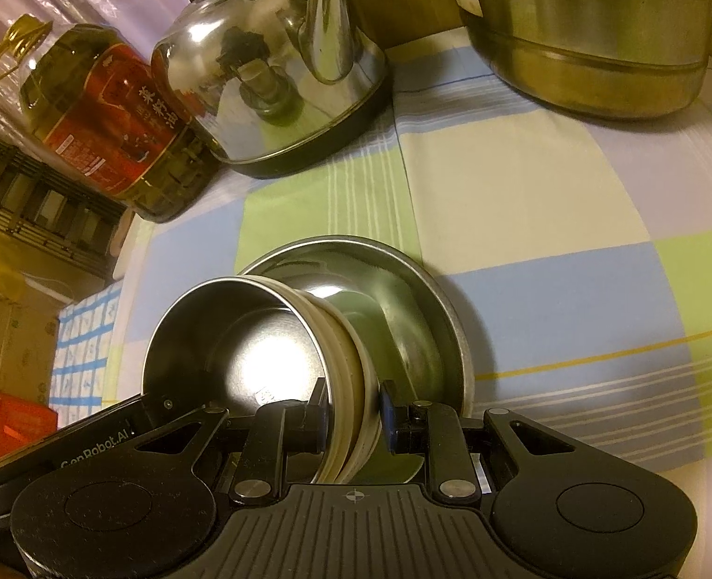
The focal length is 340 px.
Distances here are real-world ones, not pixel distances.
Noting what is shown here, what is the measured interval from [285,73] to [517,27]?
0.19m

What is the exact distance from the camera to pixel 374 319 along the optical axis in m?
0.23

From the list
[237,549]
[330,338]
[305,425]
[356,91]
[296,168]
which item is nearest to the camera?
[237,549]

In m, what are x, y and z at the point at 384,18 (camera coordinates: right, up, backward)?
(0.037, 0.345, -0.343)

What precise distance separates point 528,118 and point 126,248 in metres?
1.39

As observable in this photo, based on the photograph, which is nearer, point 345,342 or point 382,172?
point 345,342

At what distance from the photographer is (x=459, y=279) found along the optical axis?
22.6cm

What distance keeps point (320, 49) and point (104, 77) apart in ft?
0.79

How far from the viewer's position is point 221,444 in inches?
3.11

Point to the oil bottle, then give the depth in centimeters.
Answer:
(108, 120), 27.2 centimeters

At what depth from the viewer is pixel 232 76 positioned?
0.25 m

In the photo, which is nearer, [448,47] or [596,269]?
[596,269]

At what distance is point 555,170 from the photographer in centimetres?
22.6

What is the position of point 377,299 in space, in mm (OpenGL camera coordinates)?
(14, -6, -225)

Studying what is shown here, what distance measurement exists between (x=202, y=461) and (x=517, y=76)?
0.33 meters

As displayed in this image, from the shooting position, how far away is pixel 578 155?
0.22m

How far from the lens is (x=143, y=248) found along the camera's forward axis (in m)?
0.42

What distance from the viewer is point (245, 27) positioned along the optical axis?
0.22 m
